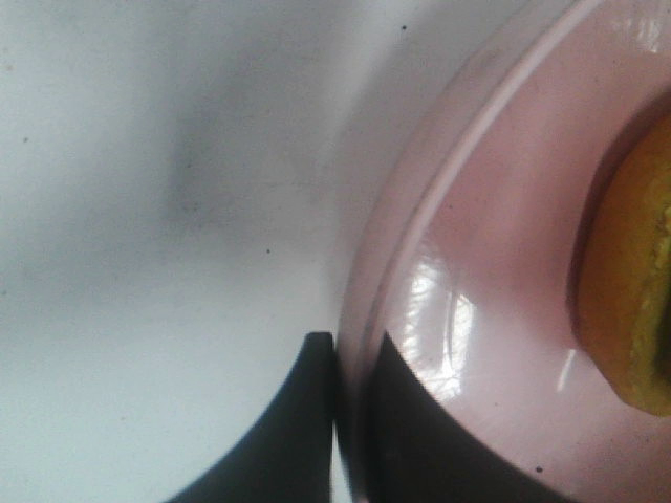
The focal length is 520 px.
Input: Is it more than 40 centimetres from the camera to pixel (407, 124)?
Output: nope
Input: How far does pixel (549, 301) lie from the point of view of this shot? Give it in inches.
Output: 5.7 inches
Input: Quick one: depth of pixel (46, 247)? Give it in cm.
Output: 12.0 centimetres
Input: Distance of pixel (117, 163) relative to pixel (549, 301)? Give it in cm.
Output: 11.7 centimetres
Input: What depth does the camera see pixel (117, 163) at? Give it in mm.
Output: 120 millimetres
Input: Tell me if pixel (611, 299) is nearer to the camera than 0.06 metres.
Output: nope
